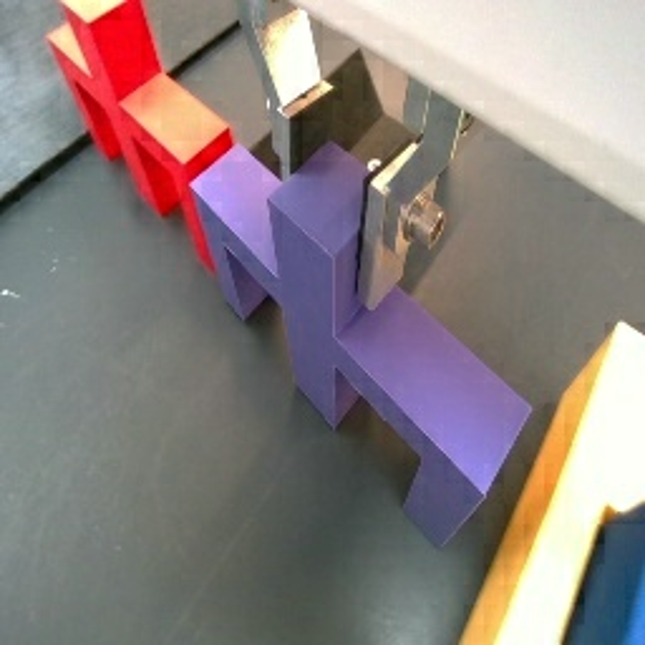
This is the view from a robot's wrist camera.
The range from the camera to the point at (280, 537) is 182 mm.
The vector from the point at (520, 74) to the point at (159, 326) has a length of 217 mm.
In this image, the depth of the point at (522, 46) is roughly 60 mm.
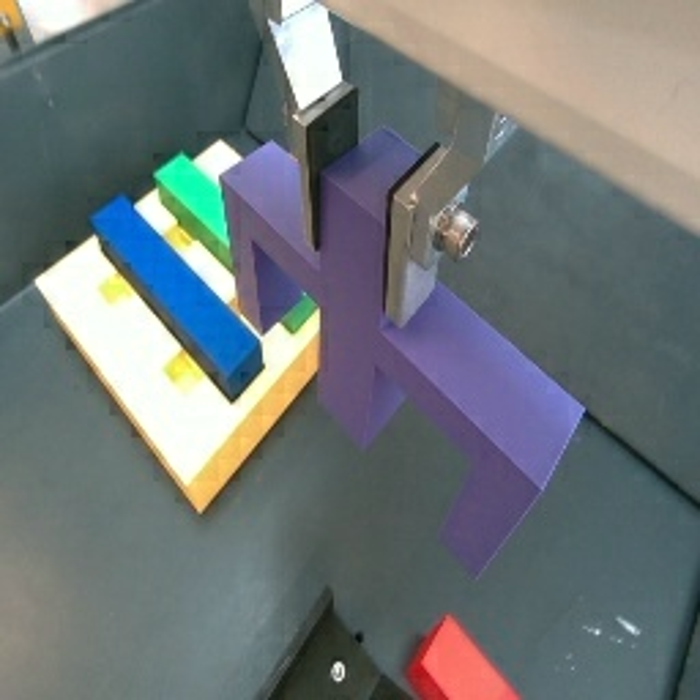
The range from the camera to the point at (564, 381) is 436 mm.
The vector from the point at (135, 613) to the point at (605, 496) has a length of 417 mm.
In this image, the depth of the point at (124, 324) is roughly 385 mm.
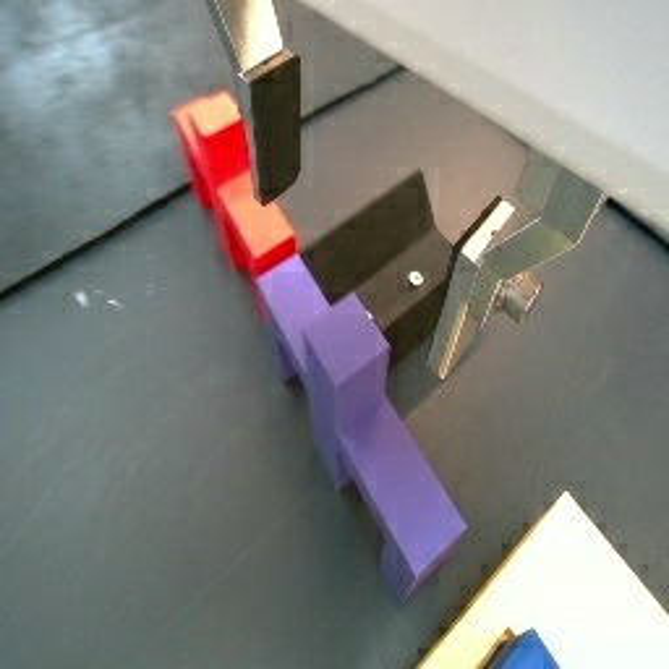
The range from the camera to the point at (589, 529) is 196 mm.
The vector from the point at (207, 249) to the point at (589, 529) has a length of 313 mm.
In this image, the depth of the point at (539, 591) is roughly 185 mm.
